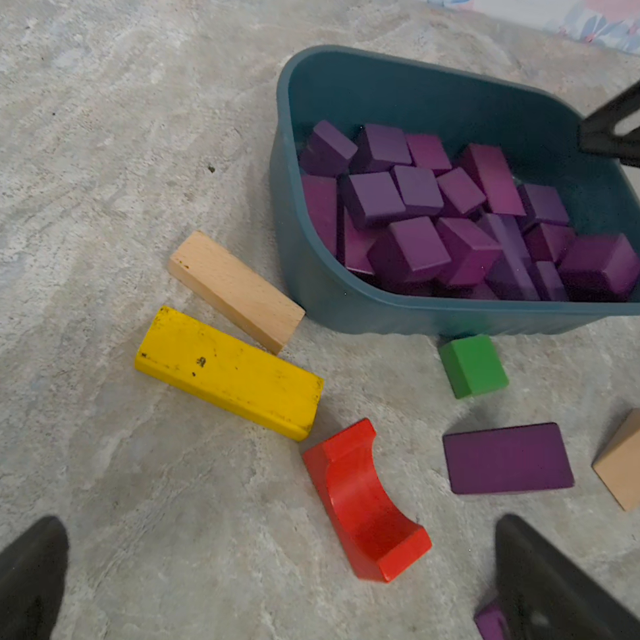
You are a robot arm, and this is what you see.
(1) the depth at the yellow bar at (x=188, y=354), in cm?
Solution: 21.1 cm
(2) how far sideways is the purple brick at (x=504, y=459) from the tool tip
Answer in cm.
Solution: Right 11.2 cm
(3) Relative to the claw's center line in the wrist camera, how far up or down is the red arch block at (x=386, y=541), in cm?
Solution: Down 9.3 cm
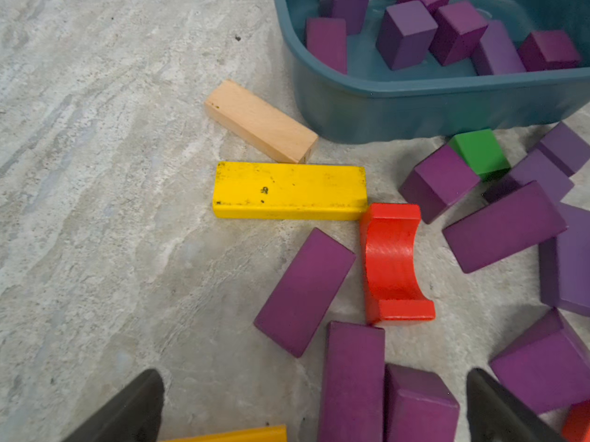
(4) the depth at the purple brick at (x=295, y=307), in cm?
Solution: 15.9 cm
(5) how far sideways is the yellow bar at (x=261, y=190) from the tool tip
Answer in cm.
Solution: Left 3.1 cm
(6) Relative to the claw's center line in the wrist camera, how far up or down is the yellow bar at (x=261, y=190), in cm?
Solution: Up 1.1 cm
